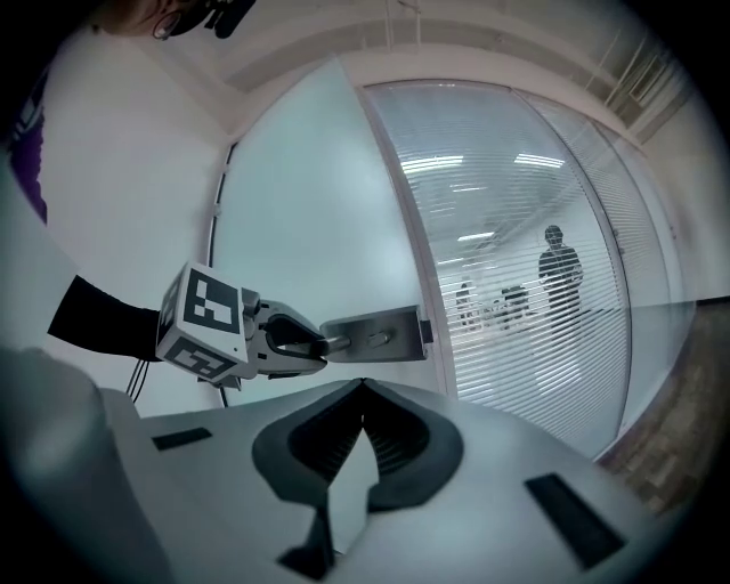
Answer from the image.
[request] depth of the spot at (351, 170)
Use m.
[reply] Close to 0.596 metres.
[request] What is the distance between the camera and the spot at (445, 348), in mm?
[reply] Its depth is about 438 millimetres.
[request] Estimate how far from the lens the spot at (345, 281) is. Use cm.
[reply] The camera is 53.1 centimetres from the spot at (345, 281).
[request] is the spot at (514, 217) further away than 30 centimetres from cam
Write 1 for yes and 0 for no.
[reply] 1
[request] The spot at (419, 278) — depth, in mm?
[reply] The spot at (419, 278) sits about 479 millimetres away.
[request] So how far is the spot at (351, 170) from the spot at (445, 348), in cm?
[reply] My estimate is 71.0 centimetres.
